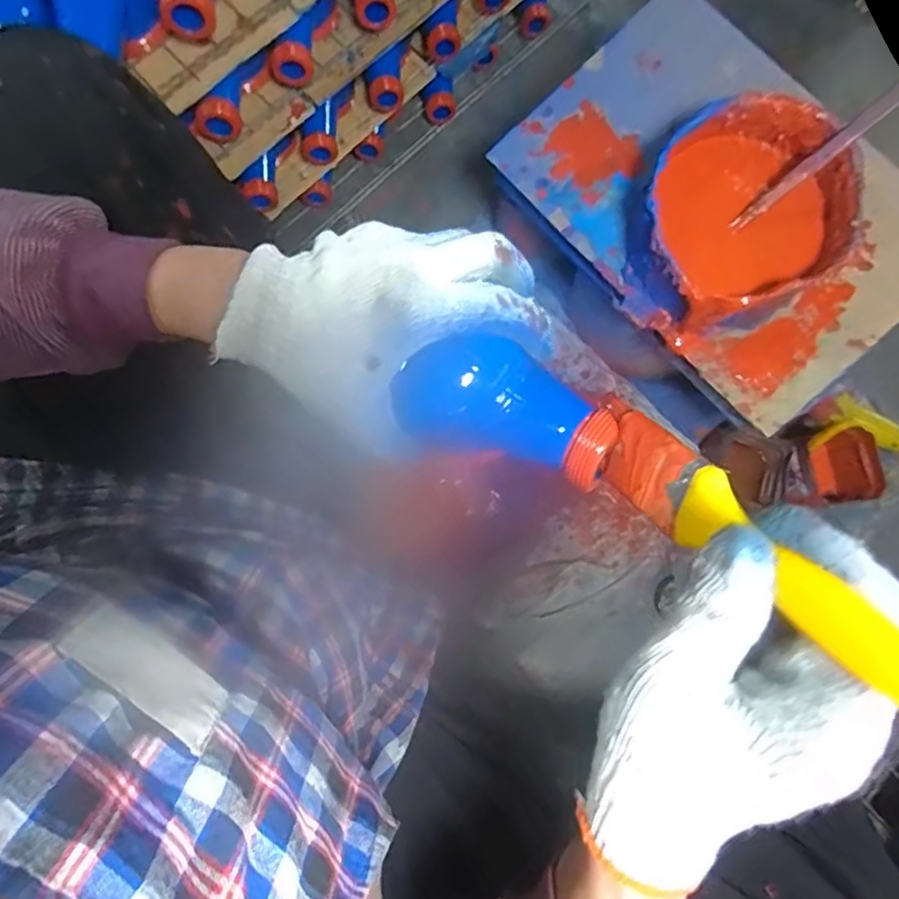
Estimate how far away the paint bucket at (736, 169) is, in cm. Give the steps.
Opposite edges: (627, 207), (859, 207)
Physical span ≈ 20.1 cm
Apparent span = 859 − 627 = 232 px
Focal length ≈ 590 px
Depth = focal length × physical span ÷ apparent span = 590 × 20.1 ÷ 232 = 51.1 cm
